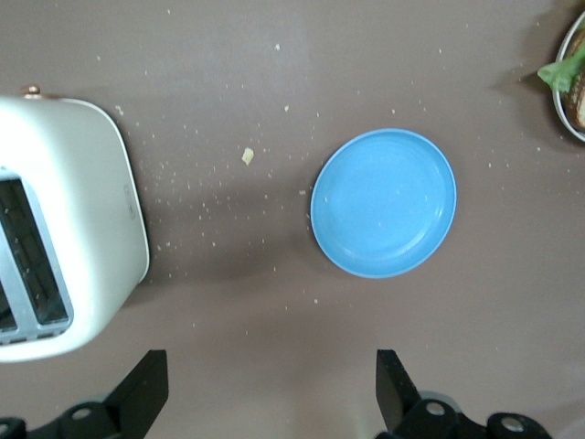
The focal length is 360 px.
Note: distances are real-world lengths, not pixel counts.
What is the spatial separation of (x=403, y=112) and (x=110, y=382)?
1.814 ft

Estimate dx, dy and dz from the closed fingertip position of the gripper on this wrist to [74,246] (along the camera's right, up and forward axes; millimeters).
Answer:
(-171, 43, 124)

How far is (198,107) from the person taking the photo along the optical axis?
421 millimetres

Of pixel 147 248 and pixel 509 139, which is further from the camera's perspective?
pixel 509 139

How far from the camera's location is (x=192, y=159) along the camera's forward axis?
0.44 m

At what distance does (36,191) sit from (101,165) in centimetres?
7.8

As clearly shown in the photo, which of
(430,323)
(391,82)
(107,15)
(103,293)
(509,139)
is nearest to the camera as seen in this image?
(103,293)

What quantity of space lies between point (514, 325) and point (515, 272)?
0.10 meters

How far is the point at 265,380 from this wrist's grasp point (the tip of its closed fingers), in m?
0.42

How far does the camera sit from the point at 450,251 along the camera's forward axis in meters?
0.52

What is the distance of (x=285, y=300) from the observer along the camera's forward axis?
50.6cm

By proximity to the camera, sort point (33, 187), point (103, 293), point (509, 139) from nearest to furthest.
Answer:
point (33, 187)
point (103, 293)
point (509, 139)

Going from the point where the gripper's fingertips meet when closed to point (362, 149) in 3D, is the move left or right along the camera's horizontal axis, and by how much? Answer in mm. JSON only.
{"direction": "right", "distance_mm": 96}

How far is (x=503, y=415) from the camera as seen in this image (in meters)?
0.10

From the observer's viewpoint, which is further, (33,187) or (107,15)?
(107,15)

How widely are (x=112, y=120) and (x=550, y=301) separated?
0.69 metres

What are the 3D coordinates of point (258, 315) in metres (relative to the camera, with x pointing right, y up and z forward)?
(-0.053, -0.131, 0.507)

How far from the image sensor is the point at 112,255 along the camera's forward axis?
1.112ft

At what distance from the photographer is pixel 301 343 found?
1.737 feet

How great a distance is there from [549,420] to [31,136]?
87.1cm

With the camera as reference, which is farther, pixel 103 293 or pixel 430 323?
pixel 430 323

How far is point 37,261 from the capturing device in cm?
31.1

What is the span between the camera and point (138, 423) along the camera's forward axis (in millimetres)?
123

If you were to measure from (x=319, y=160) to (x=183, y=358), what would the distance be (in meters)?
0.34

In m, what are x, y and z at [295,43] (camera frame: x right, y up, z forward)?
(0.000, 0.212, 0.416)

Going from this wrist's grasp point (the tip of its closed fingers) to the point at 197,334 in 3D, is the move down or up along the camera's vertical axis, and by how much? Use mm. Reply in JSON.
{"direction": "down", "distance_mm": 96}

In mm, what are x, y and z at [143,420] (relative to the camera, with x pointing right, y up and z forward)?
(-55, -71, 127)
